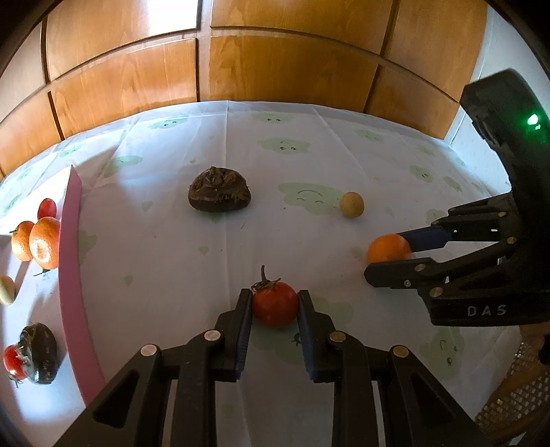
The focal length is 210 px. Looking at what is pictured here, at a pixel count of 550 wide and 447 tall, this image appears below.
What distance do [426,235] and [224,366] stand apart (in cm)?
16.3

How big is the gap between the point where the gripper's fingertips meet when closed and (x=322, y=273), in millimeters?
41

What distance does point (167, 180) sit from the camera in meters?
0.184

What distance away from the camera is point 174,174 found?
7.51 inches

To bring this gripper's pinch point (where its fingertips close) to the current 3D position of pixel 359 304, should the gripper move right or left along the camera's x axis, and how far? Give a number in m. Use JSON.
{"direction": "right", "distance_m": 0.061}

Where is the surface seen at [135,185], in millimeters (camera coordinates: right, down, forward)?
(-139, -55, 176)

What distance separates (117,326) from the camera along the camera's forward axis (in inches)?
3.92

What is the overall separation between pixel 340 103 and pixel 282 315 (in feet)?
1.573

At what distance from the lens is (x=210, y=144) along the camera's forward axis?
0.232m

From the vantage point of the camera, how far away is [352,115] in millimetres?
381

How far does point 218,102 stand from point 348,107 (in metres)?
0.295

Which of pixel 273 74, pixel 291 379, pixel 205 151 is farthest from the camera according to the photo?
pixel 273 74

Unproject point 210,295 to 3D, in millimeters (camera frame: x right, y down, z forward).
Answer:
(-39, 35, 125)

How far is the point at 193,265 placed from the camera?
136 millimetres

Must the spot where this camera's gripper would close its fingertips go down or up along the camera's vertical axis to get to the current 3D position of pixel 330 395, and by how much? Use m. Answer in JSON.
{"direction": "down", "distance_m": 0.057}

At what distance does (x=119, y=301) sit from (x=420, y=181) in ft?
1.289

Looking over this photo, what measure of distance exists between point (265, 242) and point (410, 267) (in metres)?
0.102

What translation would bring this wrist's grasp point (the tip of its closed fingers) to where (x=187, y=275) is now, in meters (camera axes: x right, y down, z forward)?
(-0.057, -0.011, 0.000)

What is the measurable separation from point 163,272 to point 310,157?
205mm

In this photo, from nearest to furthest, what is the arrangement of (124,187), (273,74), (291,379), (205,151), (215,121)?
(291,379), (124,187), (205,151), (215,121), (273,74)

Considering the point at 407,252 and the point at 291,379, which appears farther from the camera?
the point at 407,252

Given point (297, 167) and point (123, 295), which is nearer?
point (123, 295)

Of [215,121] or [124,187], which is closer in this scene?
[124,187]

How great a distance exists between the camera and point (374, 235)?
17.7cm

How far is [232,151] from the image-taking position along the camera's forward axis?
22.6cm

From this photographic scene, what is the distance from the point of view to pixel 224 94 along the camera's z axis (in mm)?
345

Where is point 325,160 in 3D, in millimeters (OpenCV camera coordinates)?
(64, -97, 241)
